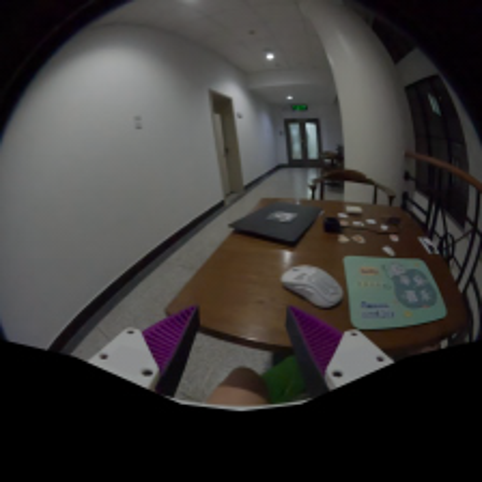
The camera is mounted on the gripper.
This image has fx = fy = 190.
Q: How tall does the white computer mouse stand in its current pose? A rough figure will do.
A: 0.04 meters.
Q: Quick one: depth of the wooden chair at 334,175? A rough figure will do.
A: 1.32 meters.
